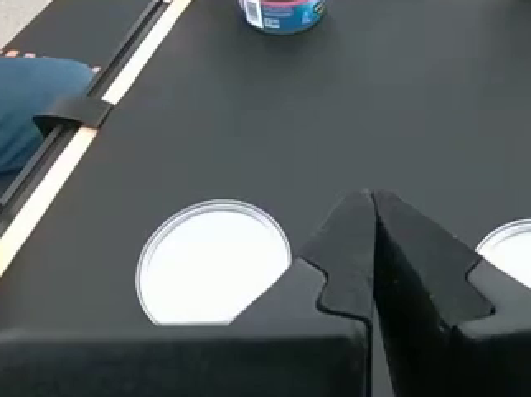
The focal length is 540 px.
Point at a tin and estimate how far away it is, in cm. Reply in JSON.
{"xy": [215, 256], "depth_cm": 30.4}
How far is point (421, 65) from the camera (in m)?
0.459
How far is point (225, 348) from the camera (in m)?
0.034
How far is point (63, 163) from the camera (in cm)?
39.1
